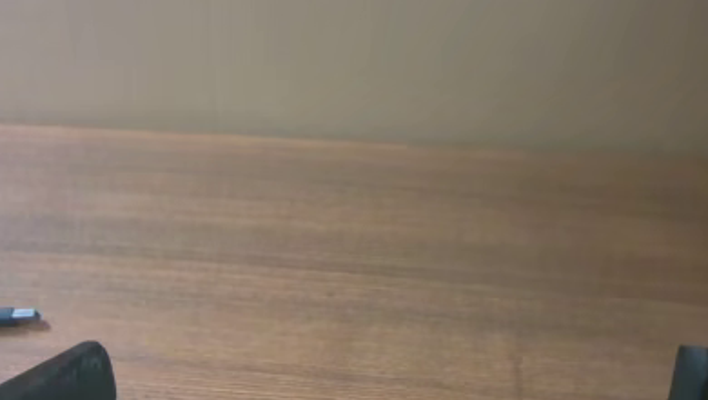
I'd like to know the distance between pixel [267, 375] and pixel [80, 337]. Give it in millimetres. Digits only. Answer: 123
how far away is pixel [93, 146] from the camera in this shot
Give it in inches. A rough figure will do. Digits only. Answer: 25
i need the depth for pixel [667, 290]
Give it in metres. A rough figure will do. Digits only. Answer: 0.41
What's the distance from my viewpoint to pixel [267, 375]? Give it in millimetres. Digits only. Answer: 350
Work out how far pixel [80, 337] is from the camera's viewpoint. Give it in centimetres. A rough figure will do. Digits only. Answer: 38
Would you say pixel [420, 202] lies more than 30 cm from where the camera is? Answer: Yes
